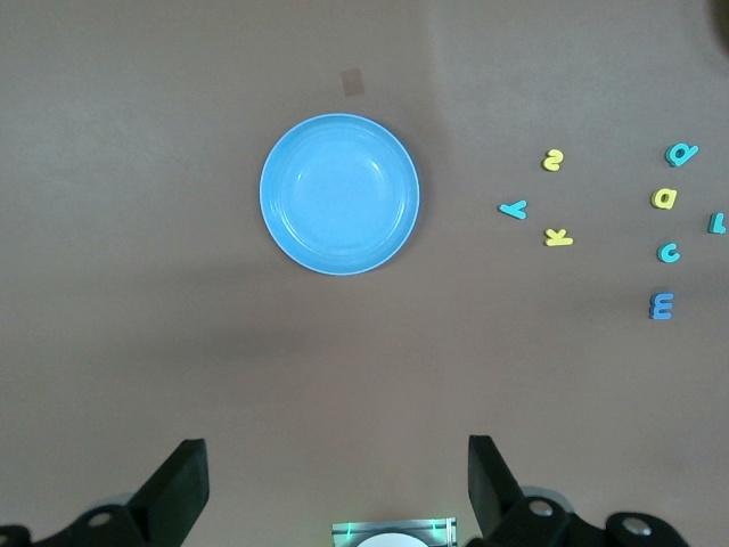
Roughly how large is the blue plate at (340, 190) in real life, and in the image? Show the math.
Real size ~ 19.8 cm
Edges: (339, 114), (339, 275)
Size in the image = 275 - 114 = 161 px
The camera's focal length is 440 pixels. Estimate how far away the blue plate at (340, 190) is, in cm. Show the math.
Distance from the camera = focal length * real size / size in the image = 440 * 19.8 / 161 = 54.1 cm
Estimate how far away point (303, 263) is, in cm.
56.9
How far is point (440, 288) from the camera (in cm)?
59.5
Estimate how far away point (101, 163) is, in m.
0.565
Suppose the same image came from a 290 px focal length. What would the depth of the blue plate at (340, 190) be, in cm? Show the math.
Distance from the camera = focal length * real size / size in the image = 290 * 19.8 / 161 = 35.7 cm
